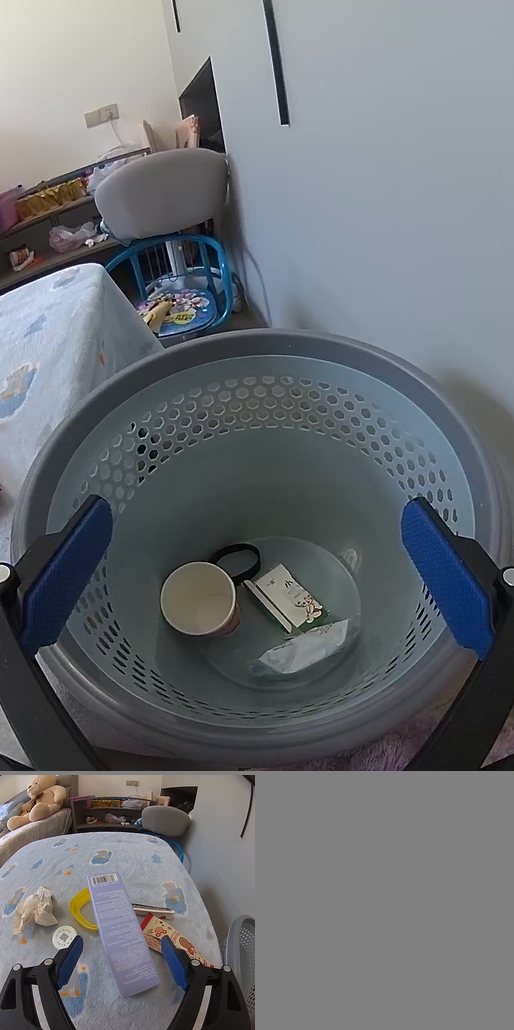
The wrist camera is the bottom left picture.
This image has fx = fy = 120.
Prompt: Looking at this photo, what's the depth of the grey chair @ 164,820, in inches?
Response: roughly 25.5 in

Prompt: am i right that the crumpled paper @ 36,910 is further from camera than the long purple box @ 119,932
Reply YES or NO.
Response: YES

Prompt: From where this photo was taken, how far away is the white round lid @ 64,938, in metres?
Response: roughly 0.140 m

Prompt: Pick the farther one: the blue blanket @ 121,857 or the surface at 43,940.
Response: the blue blanket @ 121,857

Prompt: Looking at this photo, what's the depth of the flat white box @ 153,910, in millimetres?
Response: roughly 179 mm

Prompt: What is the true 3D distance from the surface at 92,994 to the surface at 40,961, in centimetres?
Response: roughly 8.6 cm

